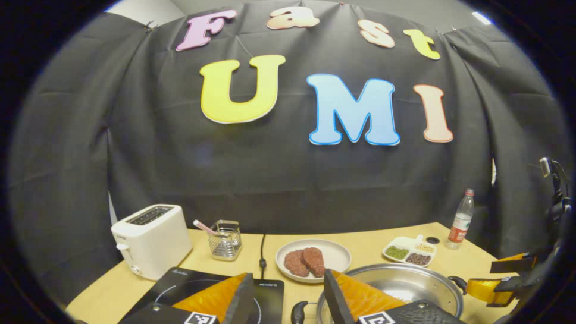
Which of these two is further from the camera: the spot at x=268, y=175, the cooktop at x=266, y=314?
The spot at x=268, y=175 is farther.
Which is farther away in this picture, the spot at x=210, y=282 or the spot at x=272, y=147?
It's the spot at x=272, y=147.
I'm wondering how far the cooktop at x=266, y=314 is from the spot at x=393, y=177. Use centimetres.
About 68.8 centimeters apart.
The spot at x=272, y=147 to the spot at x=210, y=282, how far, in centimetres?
Roughly 53.2 centimeters.
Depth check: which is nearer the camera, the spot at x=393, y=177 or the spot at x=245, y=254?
Pretty sure it's the spot at x=245, y=254.
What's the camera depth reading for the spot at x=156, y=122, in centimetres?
Roughly 66.5 centimeters.
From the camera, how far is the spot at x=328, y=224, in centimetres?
Its depth is about 70.7 centimeters.
